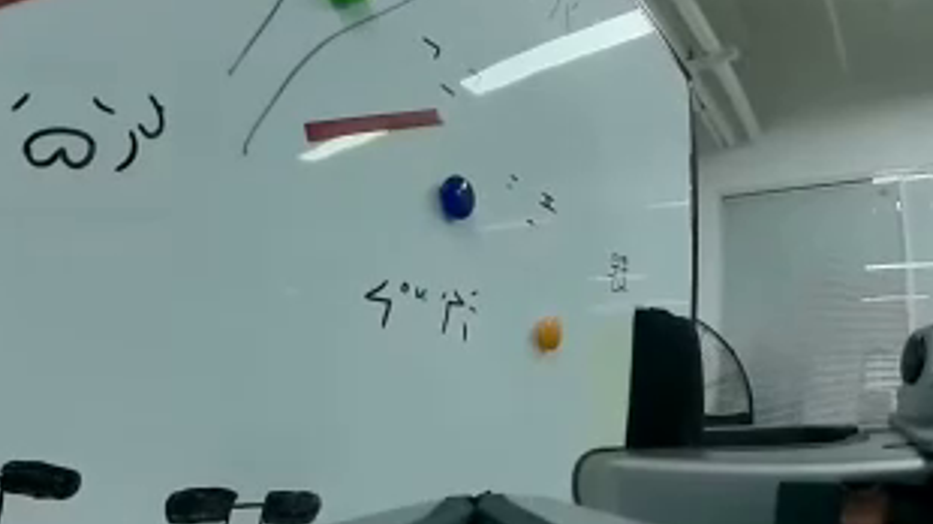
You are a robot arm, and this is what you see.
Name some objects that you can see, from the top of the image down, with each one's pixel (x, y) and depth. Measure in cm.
- ceiling light: [633, 25], 57.6 cm
- white window blind: [814, 296], 240.2 cm

